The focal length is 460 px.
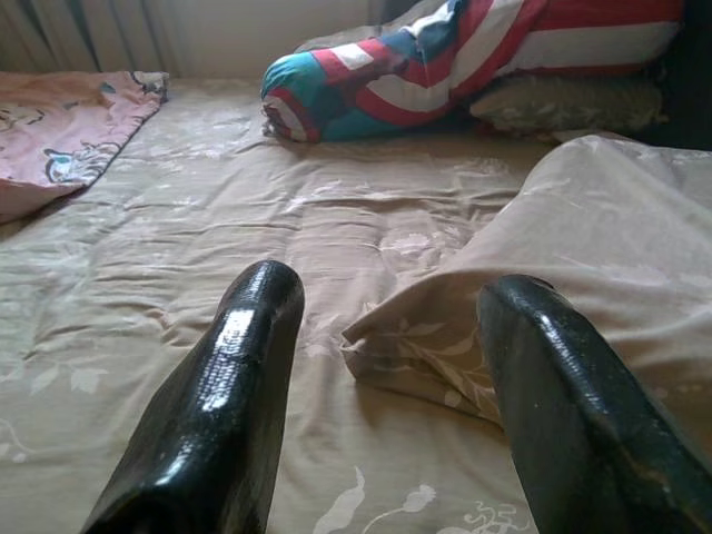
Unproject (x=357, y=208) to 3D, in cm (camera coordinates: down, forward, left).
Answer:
(-10.4, 78.1, -0.1)

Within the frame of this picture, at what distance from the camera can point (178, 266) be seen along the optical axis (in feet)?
2.078

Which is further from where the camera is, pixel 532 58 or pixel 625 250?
pixel 532 58

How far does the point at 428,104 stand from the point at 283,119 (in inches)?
12.43

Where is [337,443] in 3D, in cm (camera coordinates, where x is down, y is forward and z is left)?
(15.7, 40.3, 1.7)

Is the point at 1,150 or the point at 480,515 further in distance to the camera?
the point at 1,150

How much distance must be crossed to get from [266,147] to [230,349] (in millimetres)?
969

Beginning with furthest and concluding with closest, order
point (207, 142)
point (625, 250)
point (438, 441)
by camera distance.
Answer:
1. point (207, 142)
2. point (625, 250)
3. point (438, 441)

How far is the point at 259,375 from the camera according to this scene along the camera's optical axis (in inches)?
2.53

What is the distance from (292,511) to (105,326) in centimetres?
32.4

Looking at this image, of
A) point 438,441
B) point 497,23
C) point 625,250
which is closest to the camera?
point 438,441

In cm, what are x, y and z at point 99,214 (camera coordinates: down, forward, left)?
(-9.1, 75.0, 43.2)

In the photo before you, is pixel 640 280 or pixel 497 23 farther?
pixel 497 23

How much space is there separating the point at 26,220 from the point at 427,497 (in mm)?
745

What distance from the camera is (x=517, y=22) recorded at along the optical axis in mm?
847

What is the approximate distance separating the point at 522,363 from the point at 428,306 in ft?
1.203

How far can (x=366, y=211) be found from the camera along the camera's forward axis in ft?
2.532

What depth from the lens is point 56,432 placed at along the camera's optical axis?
0.408 meters

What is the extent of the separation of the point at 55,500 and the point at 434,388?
13.18 inches

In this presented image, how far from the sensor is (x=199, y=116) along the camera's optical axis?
114.8cm

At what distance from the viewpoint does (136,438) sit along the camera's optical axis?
6.0cm

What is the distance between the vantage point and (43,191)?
0.742 meters

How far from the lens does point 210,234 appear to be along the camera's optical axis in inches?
27.79
